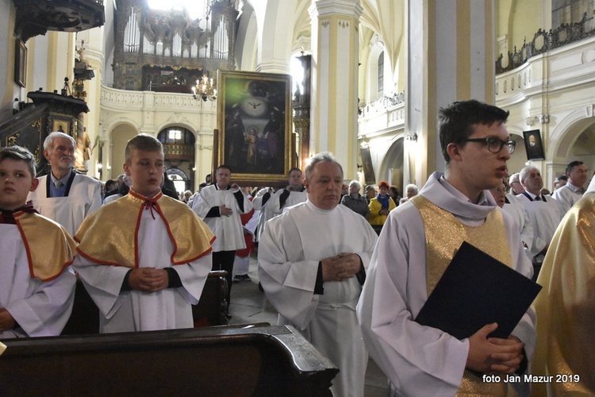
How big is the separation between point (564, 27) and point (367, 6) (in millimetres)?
8147

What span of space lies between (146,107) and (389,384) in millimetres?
24353

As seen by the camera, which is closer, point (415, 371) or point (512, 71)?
point (415, 371)

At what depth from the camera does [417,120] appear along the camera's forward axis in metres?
6.32

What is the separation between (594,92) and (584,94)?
0.99 ft

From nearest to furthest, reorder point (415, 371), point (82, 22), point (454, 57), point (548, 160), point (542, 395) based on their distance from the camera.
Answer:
point (415, 371) < point (542, 395) < point (454, 57) < point (82, 22) < point (548, 160)

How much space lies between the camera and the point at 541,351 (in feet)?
6.12

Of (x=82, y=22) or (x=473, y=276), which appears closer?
(x=473, y=276)

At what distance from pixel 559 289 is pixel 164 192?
3.05 metres

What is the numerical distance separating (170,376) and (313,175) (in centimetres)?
145

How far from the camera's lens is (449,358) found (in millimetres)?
1489

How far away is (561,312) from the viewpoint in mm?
1753

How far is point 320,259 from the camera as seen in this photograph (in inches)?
110

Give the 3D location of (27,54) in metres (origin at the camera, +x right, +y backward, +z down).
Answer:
(-4.79, -8.28, -2.56)

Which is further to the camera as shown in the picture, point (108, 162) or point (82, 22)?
point (108, 162)

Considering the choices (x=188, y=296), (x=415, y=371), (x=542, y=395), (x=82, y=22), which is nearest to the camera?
(x=415, y=371)

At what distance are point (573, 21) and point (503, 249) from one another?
15039 mm

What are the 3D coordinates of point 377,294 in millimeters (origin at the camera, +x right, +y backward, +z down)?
(277, -1622, 332)

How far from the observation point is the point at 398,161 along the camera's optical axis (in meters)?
20.3

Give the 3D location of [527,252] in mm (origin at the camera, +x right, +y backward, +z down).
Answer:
(2444, -4949, 568)

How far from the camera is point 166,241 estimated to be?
247cm

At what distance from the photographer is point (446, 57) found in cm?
581

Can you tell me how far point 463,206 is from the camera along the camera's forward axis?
168cm
